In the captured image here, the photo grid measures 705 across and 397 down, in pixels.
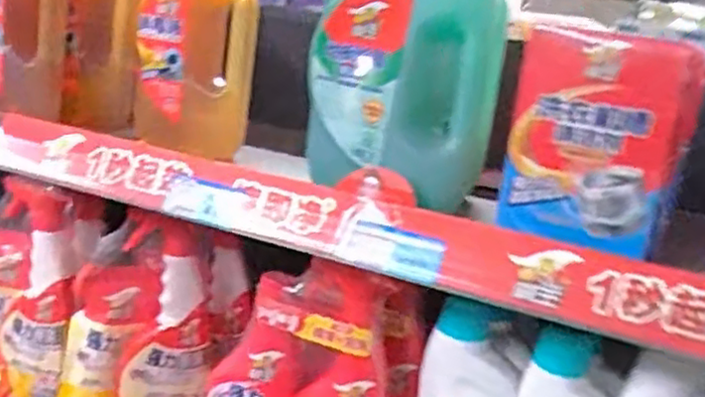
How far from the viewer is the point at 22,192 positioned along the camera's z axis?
773 mm

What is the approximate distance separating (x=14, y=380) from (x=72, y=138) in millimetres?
301

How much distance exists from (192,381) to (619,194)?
1.640ft

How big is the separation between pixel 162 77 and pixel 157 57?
0.02 metres

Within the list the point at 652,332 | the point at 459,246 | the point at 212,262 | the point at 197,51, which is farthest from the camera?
the point at 212,262

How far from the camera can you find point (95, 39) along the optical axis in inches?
32.47

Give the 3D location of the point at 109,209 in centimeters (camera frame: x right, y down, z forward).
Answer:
(-27.8, 1.3, 82.8)

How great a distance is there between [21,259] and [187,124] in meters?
0.26

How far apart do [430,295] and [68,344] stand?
40.4 centimetres

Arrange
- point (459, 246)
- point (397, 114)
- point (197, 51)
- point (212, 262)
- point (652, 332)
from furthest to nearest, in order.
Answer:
1. point (212, 262)
2. point (197, 51)
3. point (397, 114)
4. point (459, 246)
5. point (652, 332)

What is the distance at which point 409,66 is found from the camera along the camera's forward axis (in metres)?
0.62

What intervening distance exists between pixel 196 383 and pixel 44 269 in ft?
0.68

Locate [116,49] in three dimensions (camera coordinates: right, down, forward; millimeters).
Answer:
(-263, -166, 804)

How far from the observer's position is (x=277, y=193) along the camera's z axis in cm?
63.7

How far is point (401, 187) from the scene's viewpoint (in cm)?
60.0

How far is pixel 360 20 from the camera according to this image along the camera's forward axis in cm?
63.1

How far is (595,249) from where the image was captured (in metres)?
0.55

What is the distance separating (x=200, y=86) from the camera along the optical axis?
75.5 cm

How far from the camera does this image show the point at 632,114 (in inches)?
20.66

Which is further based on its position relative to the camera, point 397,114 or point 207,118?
point 207,118

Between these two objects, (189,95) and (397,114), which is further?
(189,95)

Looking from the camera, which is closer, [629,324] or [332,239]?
[629,324]

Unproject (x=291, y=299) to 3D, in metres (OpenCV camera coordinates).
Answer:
(-0.060, 0.098, 0.699)
